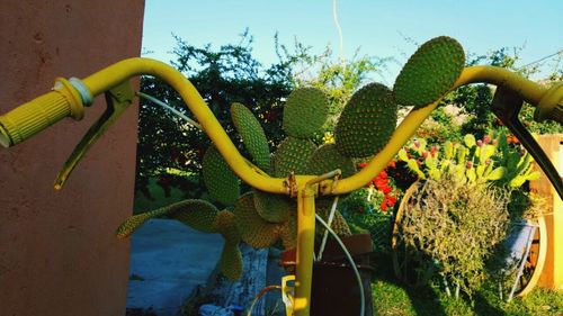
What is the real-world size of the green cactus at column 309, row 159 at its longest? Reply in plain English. At its longest, the green cactus at column 309, row 159 measures roughly 70 cm.
